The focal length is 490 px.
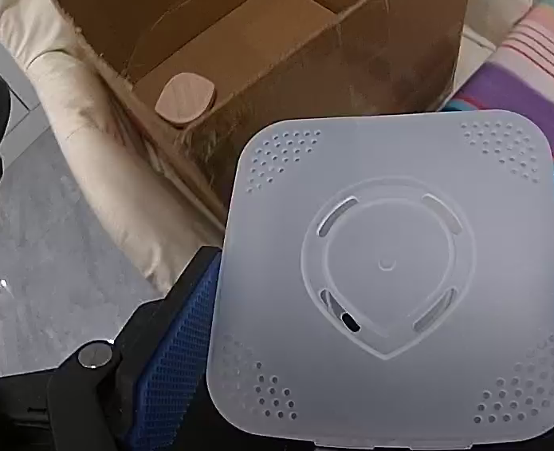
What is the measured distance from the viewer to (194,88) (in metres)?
0.516

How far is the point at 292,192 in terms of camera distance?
4.67 inches

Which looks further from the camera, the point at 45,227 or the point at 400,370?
the point at 45,227

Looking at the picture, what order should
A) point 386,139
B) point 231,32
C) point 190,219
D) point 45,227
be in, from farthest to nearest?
point 45,227 > point 231,32 > point 190,219 > point 386,139

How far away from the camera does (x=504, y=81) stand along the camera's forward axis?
41.3cm

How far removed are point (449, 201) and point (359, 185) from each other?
21 millimetres

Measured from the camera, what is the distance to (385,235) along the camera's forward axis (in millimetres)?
108

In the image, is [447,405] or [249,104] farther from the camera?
[249,104]

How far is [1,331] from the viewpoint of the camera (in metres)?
0.983

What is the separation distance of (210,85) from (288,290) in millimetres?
440

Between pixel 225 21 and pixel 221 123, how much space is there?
37.2 centimetres

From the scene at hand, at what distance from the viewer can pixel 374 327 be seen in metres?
0.102

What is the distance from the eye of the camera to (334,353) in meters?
0.103

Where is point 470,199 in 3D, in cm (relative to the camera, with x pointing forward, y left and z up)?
(10.4, -4.3, 0.5)

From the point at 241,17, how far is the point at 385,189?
530 millimetres

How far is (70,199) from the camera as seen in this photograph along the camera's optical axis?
3.493ft

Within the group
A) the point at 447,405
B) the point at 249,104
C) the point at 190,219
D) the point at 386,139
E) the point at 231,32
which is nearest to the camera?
the point at 447,405

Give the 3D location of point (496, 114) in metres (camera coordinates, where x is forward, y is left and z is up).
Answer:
(0.109, -0.053, 0.026)

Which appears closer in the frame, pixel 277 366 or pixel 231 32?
pixel 277 366

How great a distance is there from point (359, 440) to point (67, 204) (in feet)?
3.573

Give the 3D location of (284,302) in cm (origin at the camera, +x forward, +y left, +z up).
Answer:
(11.0, -0.1, -1.7)

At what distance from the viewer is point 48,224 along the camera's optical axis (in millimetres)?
1055
